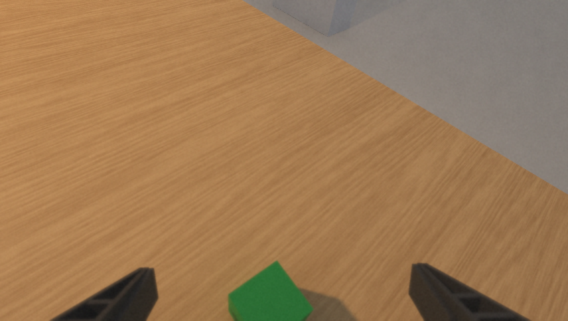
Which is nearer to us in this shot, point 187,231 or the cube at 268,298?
the cube at 268,298
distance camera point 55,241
approximately 12.4 cm
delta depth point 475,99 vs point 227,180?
approximately 130.1 cm
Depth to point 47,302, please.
approximately 11.0 cm
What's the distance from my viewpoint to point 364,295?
approximately 12.6 cm
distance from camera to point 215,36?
approximately 25.3 cm
